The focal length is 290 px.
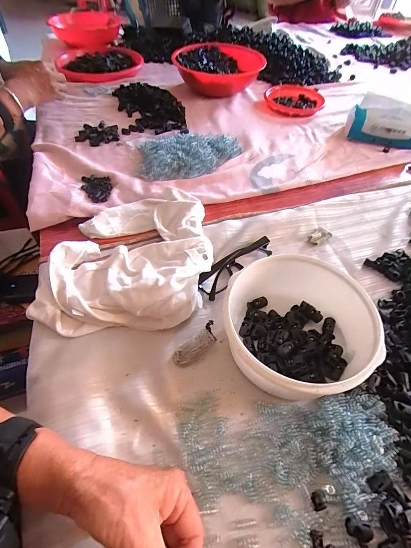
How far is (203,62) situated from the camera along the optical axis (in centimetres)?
88.0

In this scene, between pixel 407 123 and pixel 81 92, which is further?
pixel 81 92

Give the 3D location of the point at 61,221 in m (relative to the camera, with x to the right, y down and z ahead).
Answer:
(-0.252, -0.092, 0.518)

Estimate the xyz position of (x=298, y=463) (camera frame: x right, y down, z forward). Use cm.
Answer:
(8.9, 18.2, 28.2)

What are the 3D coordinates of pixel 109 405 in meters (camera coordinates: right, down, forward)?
(-0.105, 0.143, 0.322)

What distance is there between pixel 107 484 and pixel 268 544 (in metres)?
0.153

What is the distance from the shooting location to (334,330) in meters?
0.371

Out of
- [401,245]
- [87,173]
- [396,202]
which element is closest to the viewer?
[401,245]

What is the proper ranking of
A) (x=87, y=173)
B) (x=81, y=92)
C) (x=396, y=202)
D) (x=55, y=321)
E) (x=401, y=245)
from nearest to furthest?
(x=55, y=321) < (x=401, y=245) < (x=396, y=202) < (x=87, y=173) < (x=81, y=92)

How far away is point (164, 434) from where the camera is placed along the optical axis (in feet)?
0.988

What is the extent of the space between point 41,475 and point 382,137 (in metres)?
0.815

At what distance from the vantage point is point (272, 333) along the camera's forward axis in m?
0.351

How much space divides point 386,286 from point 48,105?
1.051 metres

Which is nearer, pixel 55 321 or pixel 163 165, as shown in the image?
pixel 55 321

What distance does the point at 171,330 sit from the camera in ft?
1.224

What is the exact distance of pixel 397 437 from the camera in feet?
0.931

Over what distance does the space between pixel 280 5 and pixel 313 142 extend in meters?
1.282

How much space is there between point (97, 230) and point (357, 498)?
474 millimetres

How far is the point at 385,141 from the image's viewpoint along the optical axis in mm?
658

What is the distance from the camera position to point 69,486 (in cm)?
21.4

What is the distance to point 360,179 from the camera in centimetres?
59.1

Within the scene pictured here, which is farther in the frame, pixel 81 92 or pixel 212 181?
pixel 81 92

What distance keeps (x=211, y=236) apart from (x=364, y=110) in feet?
1.623
